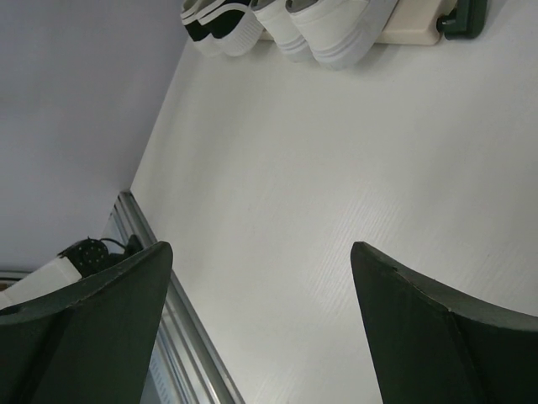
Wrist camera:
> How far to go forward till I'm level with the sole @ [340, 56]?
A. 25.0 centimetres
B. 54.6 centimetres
A
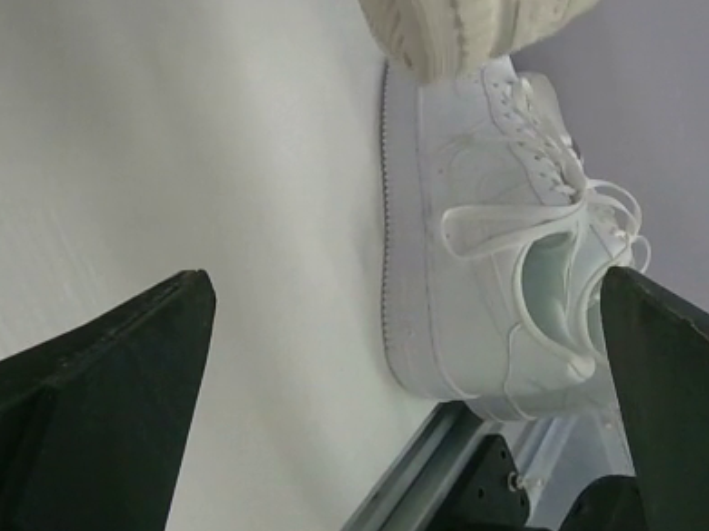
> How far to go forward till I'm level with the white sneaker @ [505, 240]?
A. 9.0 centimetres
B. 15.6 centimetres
B
